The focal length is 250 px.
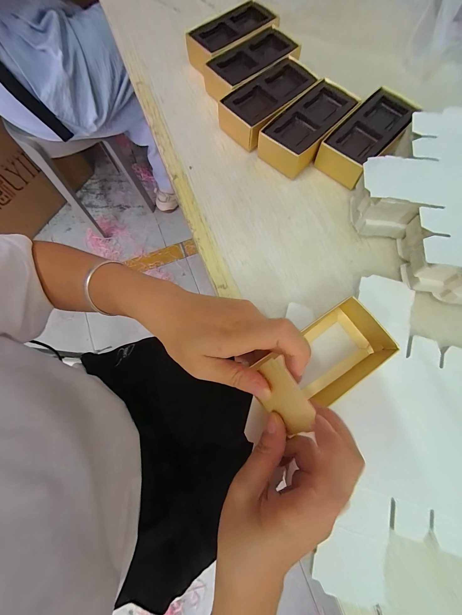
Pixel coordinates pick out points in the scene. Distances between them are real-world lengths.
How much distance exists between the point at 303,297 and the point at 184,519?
12.14 inches

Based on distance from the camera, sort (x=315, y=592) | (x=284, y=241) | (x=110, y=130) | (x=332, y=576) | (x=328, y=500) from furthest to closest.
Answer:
1. (x=315, y=592)
2. (x=110, y=130)
3. (x=284, y=241)
4. (x=332, y=576)
5. (x=328, y=500)

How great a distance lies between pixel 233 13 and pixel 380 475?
0.55 meters

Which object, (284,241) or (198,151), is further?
(198,151)

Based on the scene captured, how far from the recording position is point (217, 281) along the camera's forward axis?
255 mm

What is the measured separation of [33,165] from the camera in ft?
3.00

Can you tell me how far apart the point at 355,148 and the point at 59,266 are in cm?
33.9

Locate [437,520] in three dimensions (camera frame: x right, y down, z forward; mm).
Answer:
(159, 164, 192)

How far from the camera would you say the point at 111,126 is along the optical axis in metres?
0.70

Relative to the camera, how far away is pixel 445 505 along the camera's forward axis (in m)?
0.20

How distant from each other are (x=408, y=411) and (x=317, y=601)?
1.01 metres

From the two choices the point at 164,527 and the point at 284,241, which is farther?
the point at 164,527

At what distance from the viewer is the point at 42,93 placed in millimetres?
559

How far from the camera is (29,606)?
0.519 ft

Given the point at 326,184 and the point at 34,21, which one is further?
the point at 34,21

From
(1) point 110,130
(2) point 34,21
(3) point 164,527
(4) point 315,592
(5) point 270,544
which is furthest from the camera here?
(4) point 315,592

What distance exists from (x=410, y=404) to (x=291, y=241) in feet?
0.62

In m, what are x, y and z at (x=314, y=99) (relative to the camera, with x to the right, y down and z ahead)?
(0.095, -0.239, 0.286)

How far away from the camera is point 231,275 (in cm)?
25.7

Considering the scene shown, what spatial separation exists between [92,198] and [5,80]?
0.64 metres

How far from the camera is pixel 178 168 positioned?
0.30 metres

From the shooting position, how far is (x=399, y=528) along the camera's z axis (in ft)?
0.63

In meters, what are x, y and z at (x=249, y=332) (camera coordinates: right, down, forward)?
(0.012, 0.016, 0.162)
